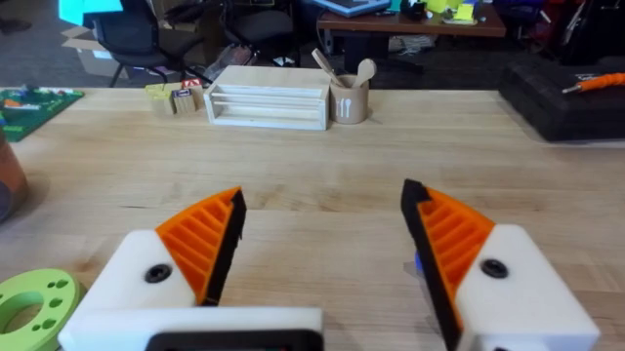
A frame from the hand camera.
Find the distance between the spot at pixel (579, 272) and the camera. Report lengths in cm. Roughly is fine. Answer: 34cm
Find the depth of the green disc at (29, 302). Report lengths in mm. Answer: 314mm
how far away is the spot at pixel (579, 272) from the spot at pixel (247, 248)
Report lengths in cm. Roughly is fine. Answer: 32cm
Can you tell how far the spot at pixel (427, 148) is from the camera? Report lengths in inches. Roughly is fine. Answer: 19in
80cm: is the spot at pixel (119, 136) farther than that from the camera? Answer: no
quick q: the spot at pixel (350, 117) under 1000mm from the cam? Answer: yes
